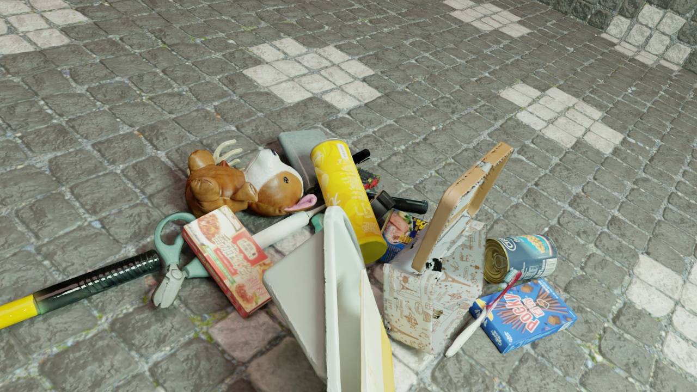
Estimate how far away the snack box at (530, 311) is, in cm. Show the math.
Edge pixels: (482, 329), (561, 298)
Real size across the line of sight ≈ 13.2 cm
Apparent size = √((561 - 482)² + (329 - 298)²) = 85 px
Focal length ≈ 500 px
Depth = focal length · real size / apparent size = 500 · 13.2 / 85 = 77.6 cm
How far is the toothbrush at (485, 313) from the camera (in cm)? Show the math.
Edge pixels: (520, 271), (446, 356)
Real size across the line of sight ≈ 16.7 cm
Apparent size = √((520 - 446)² + (356 - 271)²) = 113 px
Depth = focal length · real size / apparent size = 500 · 16.7 / 113 = 73.9 cm
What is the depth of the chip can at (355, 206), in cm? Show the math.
Edge pixels: (323, 141), (370, 263)
Real size across the line of sight ≈ 21.0 cm
Apparent size = √((370 - 323)² + (263 - 141)²) = 131 px
Depth = focal length · real size / apparent size = 500 · 21.0 / 131 = 80.2 cm
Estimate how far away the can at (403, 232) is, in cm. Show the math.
Edge pixels: (421, 218), (379, 261)
Real size across the line of sight ≈ 9.8 cm
Apparent size = √((421 - 379)² + (261 - 218)²) = 60 px
Depth = focal length · real size / apparent size = 500 · 9.8 / 60 = 81.7 cm
